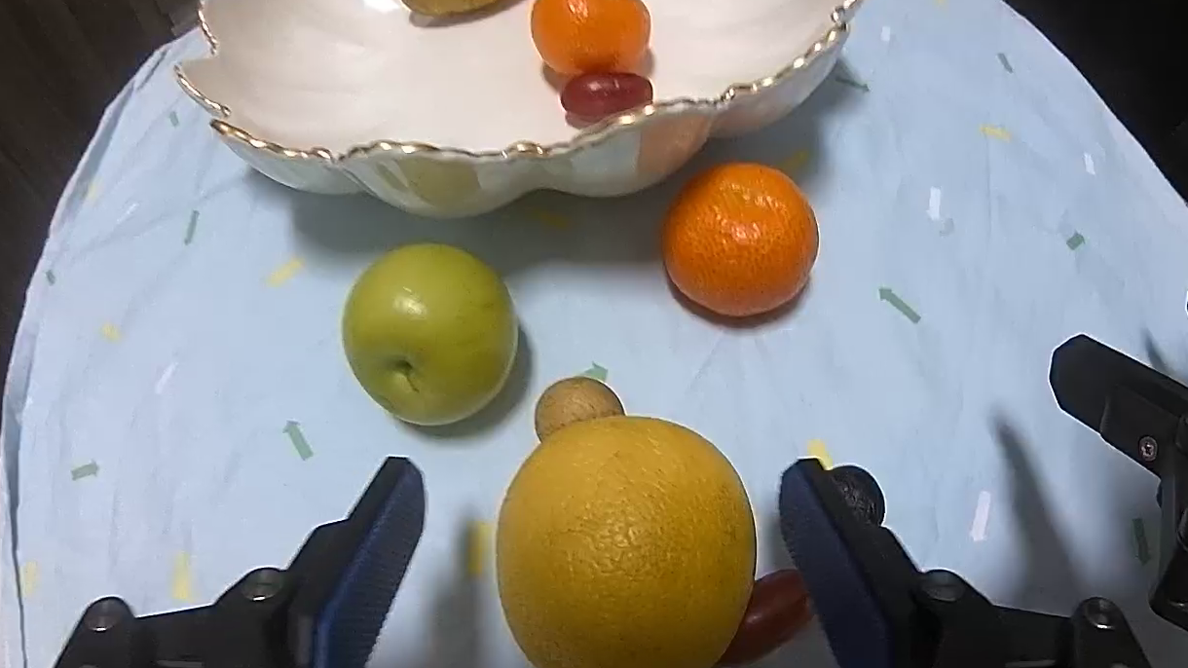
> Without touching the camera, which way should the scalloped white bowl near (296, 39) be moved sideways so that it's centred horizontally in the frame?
right
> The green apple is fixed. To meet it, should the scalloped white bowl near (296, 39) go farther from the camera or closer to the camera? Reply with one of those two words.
closer
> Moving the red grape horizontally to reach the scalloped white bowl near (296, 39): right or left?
left
